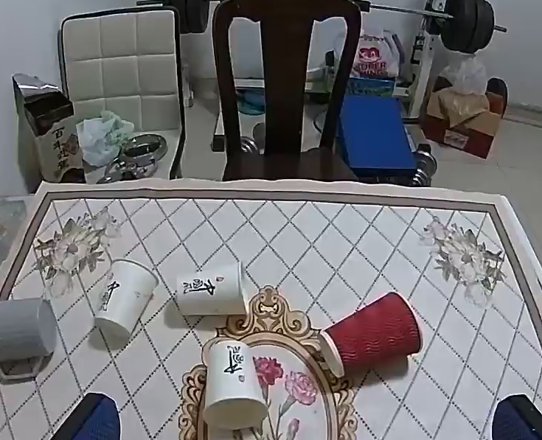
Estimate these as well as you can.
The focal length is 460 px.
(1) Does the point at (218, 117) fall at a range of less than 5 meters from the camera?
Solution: yep
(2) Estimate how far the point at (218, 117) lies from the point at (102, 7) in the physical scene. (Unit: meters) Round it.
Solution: 0.9
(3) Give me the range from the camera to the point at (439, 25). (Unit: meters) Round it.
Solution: 2.0
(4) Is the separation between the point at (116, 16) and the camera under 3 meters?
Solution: yep
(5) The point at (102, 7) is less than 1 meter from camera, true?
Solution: nope
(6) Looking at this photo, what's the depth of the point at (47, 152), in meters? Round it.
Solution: 1.2
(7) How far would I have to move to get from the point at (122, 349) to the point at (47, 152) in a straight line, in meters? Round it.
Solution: 0.8
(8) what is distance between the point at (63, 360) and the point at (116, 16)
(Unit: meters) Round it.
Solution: 1.2
